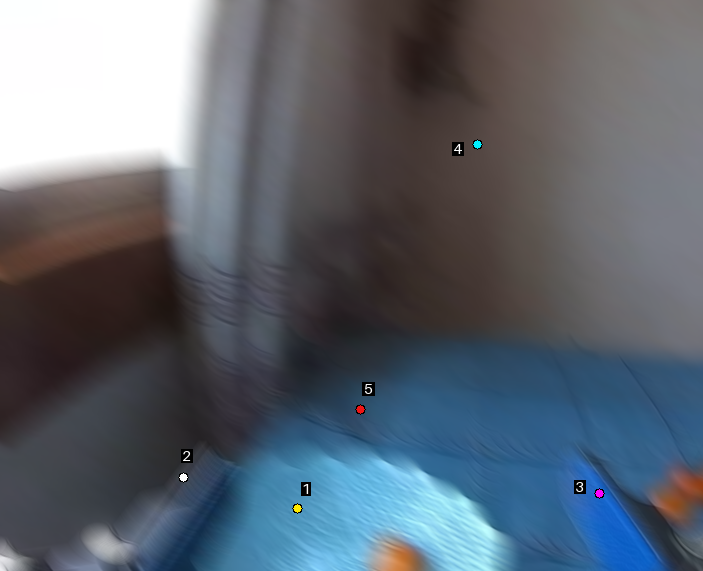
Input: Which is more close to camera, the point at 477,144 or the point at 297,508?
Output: point at 297,508
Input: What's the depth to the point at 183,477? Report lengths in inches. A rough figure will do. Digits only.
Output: 16
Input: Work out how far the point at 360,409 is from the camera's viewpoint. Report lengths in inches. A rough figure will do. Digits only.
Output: 18
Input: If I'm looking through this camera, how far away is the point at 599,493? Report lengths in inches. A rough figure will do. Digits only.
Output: 3
